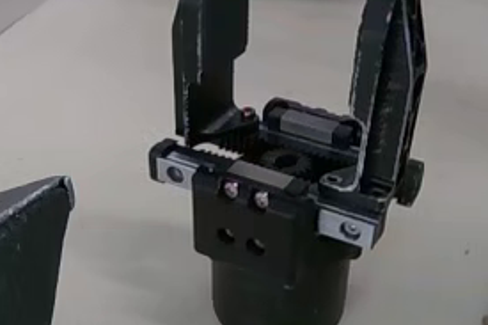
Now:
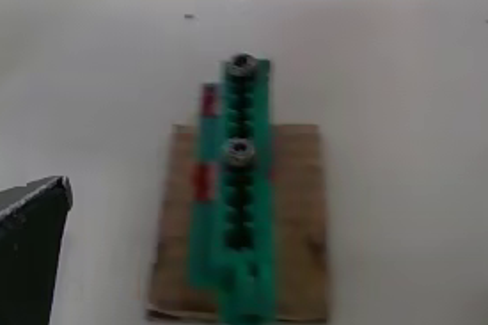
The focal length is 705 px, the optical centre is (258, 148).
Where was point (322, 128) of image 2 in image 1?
out of view
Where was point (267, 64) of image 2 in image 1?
out of view
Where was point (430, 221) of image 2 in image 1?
out of view
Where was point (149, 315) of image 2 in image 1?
out of view
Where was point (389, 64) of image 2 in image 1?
out of view
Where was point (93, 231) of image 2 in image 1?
out of view
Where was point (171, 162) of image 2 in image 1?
out of view
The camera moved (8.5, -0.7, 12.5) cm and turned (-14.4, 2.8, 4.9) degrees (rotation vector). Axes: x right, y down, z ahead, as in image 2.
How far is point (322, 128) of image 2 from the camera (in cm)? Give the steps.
Same point in image 1: out of view, so can't triangulate
Estimated depth ≈ 13.1 cm
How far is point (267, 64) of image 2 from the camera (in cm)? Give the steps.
Same point in image 1: out of view, so can't triangulate
Estimated depth ≈ 12.0 cm
